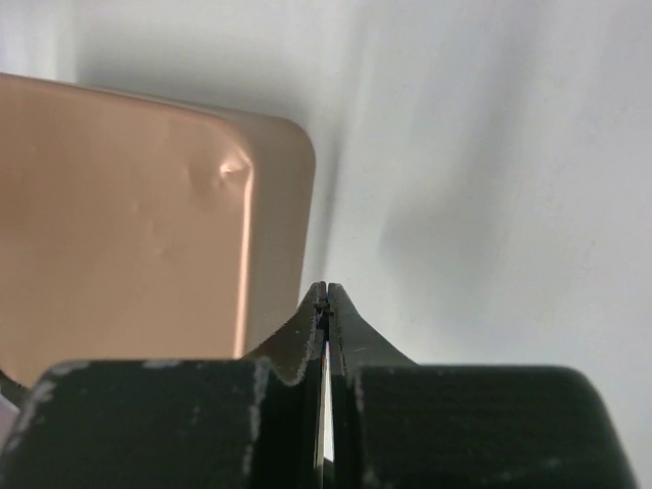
The spot at pixel [480, 321] has a depth from the camera of 181mm.
The direct distance between the spot at pixel [118, 295] and the spot at pixel [513, 55] works out to 195mm.
Depth-wise, the spot at pixel [118, 295] exceeds the spot at pixel [268, 191] by 34mm.
Relative to the camera, the spot at pixel [115, 36] is deeper than the spot at pixel [538, 263] by 68mm.
